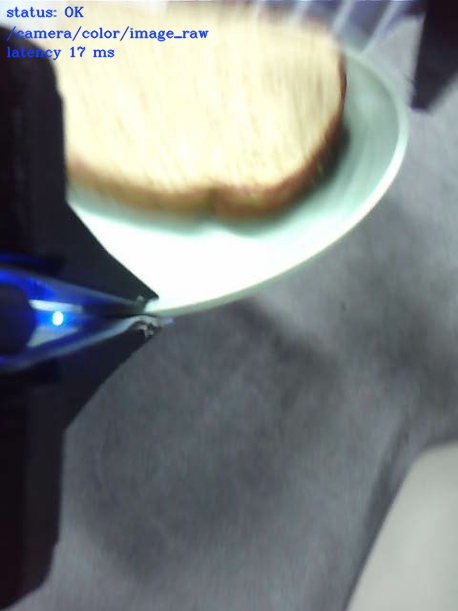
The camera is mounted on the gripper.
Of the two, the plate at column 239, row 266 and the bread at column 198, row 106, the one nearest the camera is the plate.
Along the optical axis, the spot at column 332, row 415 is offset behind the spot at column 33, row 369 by 27.3 cm.
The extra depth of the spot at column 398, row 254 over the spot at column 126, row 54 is 24.0 cm.
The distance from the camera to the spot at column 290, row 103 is 17.3 cm.
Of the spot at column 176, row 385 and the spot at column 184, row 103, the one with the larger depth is the spot at column 176, row 385.
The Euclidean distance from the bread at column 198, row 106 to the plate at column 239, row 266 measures 7.5 cm.
